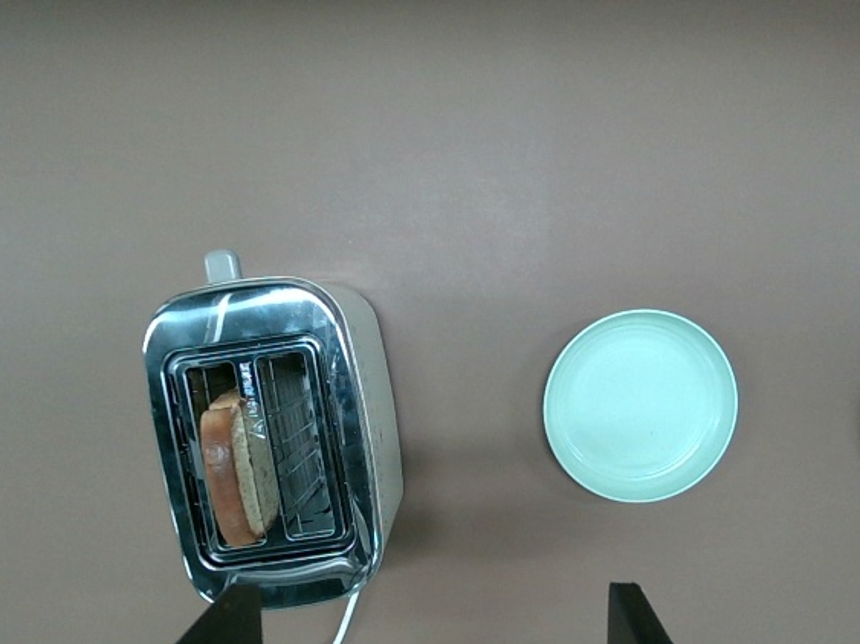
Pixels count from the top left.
Were the photo reflected across its vertical midline, where would the toaster near 290,344 end up, left or right?
Options: left | right
right
Ignoring the half of the frame that the slice near 240,472 is missing from, which half remains to look at, right or left?
Options: left | right
left
In the camera's view, which way, left or right, should the toaster near 290,344 be pushed to move it away from the gripper?
Options: right | left
left
